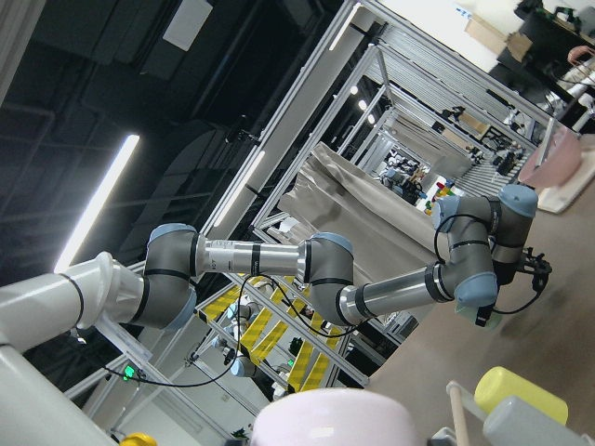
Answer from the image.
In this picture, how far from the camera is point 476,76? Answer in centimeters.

150.1

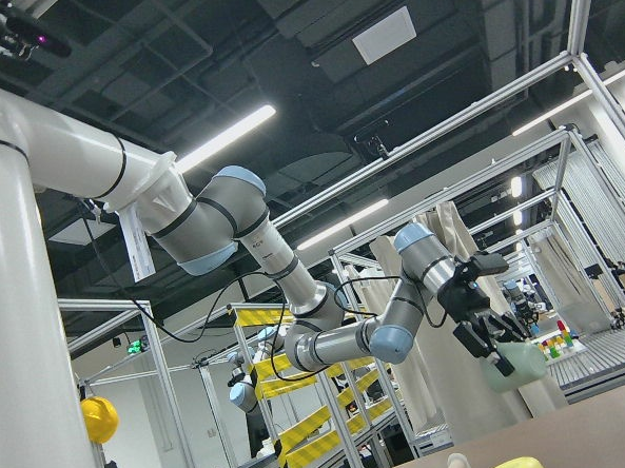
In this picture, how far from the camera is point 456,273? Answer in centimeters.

89.0

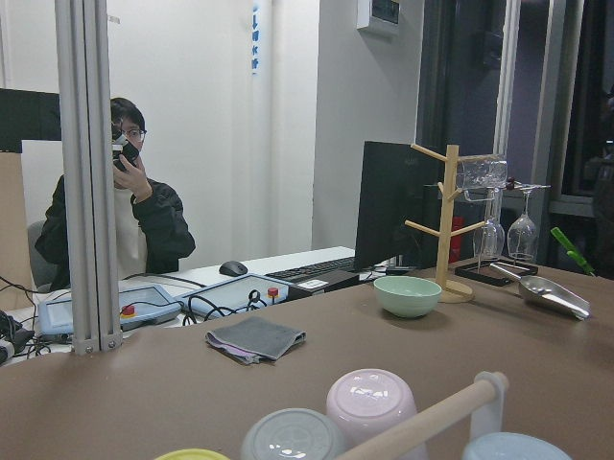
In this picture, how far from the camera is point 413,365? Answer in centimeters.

68.2

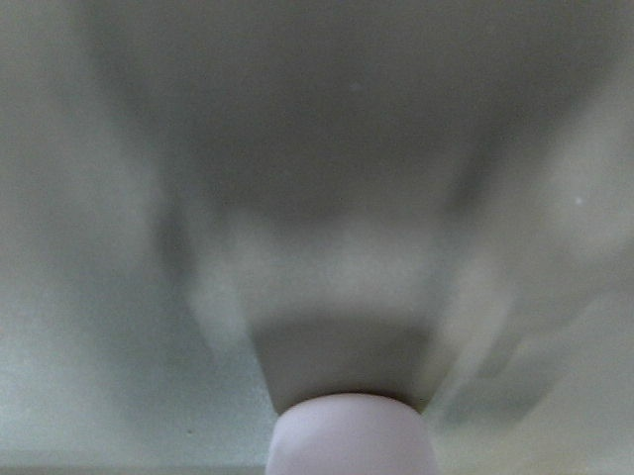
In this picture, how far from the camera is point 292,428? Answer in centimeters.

15.8

